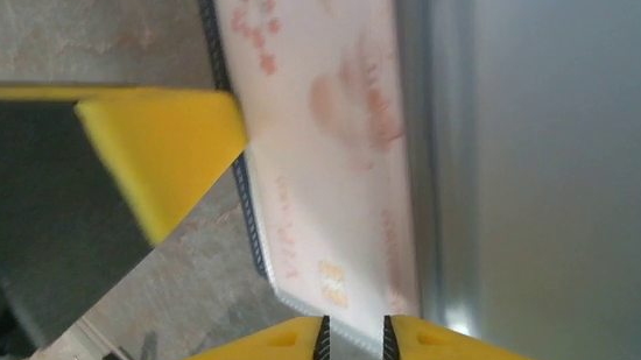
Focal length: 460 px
how far in front of the tool tip is the card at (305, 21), along the approach Approximately 3.4cm
Say whether the arm needs to shift left or right to align with the card. Left
In the gripper's own coordinates, how far up or down is the card from its approach axis? 5.7cm up
